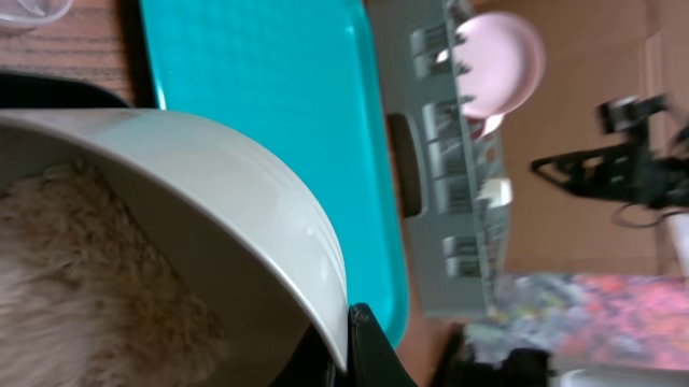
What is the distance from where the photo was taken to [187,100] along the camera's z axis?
204mm

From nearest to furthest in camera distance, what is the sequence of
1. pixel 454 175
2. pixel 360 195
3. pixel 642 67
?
1. pixel 360 195
2. pixel 454 175
3. pixel 642 67

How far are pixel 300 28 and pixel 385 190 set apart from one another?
211 millimetres

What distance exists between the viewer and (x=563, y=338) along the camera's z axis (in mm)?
1020

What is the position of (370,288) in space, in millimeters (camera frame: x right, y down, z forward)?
(28, 105, 392)

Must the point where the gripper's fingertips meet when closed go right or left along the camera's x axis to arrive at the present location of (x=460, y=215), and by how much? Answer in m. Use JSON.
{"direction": "right", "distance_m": 0.159}

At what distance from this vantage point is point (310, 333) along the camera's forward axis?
0.07 metres

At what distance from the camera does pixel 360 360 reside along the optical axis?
62mm

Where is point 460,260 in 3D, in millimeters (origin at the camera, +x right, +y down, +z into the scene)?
(163, 94, 497)

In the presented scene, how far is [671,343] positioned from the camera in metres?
0.93

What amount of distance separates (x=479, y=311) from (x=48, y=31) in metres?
0.53

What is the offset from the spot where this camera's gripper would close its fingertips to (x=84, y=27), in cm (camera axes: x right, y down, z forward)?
(-12.1, -11.2, 6.7)

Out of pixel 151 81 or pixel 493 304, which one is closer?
pixel 151 81

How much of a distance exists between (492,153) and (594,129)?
30.9 cm

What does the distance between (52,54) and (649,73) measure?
1131mm

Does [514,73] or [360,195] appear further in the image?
[514,73]

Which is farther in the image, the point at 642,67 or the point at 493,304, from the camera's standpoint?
the point at 642,67

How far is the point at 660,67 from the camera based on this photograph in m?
0.83

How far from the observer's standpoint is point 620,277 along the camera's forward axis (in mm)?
947

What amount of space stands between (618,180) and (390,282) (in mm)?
285

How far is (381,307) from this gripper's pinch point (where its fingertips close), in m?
0.33

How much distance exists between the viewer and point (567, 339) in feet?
3.33

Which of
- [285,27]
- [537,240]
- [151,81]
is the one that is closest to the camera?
[151,81]

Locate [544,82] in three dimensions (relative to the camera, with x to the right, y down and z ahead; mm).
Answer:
(533, -303, 930)

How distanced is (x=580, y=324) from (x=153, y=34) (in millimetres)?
1219

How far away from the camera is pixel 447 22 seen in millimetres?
438

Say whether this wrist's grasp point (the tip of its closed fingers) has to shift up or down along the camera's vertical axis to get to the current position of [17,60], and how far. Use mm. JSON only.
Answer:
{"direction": "up", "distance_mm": 88}
